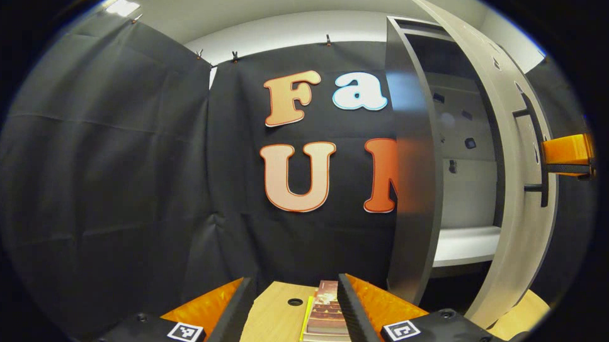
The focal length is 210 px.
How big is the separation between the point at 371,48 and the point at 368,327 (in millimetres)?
1168

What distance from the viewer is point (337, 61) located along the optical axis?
33.41 inches

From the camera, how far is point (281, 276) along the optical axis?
0.783 metres

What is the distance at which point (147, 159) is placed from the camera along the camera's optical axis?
22.20 inches

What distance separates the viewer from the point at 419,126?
355 millimetres

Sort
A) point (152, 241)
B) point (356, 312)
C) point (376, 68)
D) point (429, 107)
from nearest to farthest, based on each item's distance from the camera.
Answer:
point (356, 312)
point (429, 107)
point (152, 241)
point (376, 68)

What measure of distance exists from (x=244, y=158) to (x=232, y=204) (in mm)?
246

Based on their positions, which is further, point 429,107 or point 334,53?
point 334,53

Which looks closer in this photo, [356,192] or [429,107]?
[429,107]

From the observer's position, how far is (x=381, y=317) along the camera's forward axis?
0.238ft

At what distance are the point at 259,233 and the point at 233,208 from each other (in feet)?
0.574

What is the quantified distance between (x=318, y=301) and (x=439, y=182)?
0.453 m

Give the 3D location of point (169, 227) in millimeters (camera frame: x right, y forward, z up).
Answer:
(-510, 604, -234)

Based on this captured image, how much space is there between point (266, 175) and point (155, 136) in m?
0.497

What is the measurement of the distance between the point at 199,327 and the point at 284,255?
0.797 meters

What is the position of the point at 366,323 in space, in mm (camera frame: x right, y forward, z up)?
(33, 68, -84)

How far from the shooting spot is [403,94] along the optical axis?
1.469ft

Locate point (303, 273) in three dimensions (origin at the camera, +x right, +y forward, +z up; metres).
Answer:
(0.000, 0.757, -0.498)

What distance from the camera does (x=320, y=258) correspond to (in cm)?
74.0

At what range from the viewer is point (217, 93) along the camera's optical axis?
923mm

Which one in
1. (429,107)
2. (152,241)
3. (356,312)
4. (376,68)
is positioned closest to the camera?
(356,312)

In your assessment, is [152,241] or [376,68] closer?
[152,241]

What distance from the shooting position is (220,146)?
89.1 cm
